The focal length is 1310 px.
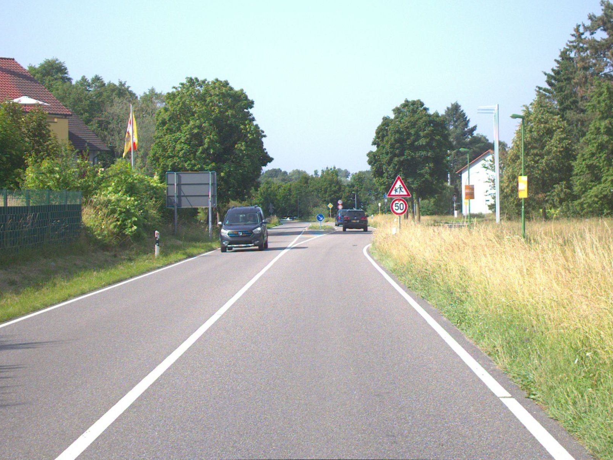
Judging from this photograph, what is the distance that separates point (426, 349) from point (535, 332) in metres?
1.39

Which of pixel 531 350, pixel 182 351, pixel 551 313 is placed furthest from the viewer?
pixel 182 351

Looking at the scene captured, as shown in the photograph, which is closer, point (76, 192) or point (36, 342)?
point (36, 342)

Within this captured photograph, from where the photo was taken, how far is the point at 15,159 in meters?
54.5

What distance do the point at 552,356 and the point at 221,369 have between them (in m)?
3.19

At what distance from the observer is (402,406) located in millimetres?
10396

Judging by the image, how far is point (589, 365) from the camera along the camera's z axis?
10704 millimetres

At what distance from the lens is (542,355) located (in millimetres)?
12779

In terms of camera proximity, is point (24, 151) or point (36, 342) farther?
point (24, 151)

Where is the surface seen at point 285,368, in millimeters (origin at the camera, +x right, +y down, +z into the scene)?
(-208, 1350, 12893)

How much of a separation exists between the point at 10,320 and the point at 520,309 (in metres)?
8.35

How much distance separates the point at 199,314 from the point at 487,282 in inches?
173

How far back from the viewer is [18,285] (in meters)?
27.0

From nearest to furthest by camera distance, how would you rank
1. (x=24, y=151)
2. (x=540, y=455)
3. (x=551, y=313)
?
(x=540, y=455)
(x=551, y=313)
(x=24, y=151)

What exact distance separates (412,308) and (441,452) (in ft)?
40.6

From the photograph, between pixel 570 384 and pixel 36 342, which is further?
pixel 36 342

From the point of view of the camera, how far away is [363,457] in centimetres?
823

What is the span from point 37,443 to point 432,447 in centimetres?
265

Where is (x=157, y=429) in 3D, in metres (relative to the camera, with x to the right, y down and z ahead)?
(-1.04, 1.39, 9.21)

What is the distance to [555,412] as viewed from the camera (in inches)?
394

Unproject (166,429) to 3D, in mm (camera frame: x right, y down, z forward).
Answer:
(-978, 1389, 9220)

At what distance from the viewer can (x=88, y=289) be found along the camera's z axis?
26.2 m

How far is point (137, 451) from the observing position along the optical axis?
27.8 ft
